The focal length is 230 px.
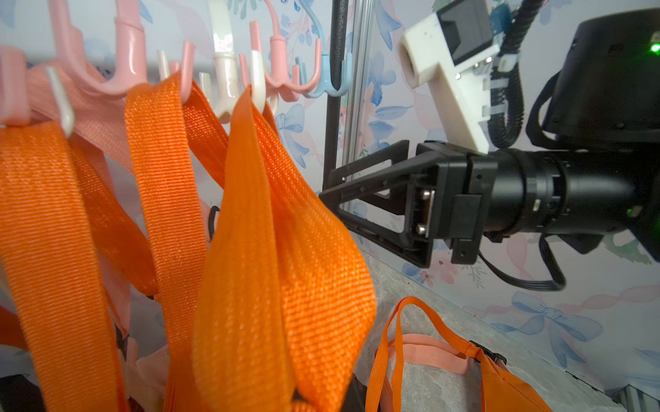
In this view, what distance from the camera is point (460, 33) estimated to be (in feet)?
0.425

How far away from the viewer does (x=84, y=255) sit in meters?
0.095

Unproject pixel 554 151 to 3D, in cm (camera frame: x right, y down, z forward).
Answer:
(15.2, -3.6, 15.3)

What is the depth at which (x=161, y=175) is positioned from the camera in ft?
0.325

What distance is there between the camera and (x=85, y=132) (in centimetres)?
11.0

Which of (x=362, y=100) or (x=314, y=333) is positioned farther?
(x=362, y=100)

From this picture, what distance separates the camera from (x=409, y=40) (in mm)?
136

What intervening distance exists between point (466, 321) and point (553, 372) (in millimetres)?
169

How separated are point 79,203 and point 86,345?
5.4cm

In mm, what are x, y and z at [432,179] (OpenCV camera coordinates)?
(63, -17, 135)

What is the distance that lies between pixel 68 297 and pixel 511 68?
239mm

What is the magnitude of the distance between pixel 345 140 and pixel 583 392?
74.5 cm

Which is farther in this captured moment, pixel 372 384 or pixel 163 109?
pixel 372 384

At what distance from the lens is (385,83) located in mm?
596

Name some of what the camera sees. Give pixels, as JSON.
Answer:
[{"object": "white hook", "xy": [257, 86]}]

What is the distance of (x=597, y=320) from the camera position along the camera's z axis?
46.7 centimetres

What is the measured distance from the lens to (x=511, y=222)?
0.153 m

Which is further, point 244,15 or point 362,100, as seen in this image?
point 362,100
